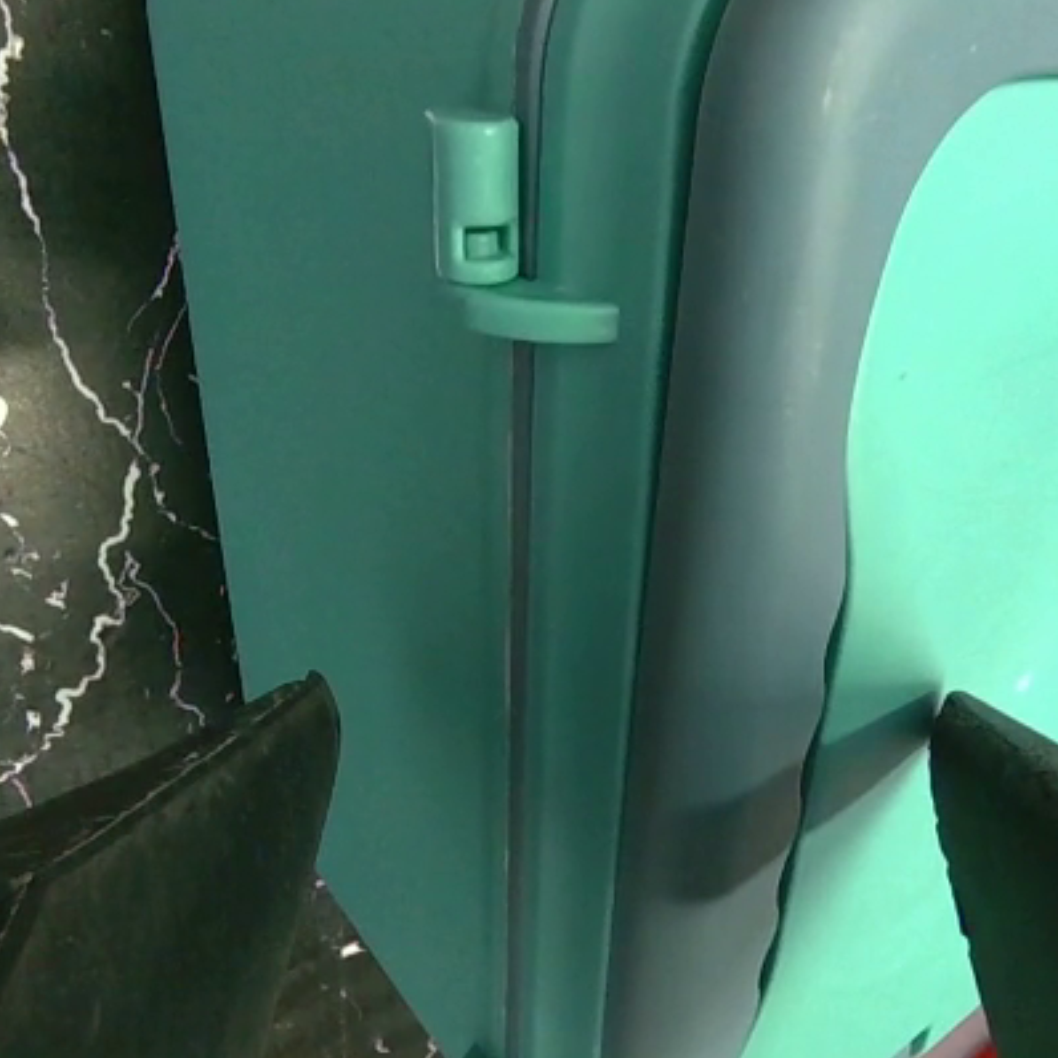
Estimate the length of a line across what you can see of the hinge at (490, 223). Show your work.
Actual span ≈ 2.3 cm
Edges: (430, 112), (556, 343)
Apparent span = √((556 − 430)² + (343 − 112)²) = 263 px
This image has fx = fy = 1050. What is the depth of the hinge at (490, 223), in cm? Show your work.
Distance = focal length × actual span ÷ apparent span = 1050 × 2.3 ÷ 263 = 9.2 cm
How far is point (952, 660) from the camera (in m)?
0.137
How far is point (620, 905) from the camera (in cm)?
12.4
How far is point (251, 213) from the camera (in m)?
0.151
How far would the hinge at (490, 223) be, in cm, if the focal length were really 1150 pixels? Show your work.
Distance = focal length × actual span ÷ apparent span = 1150 × 2.3 ÷ 263 = 10.1 cm
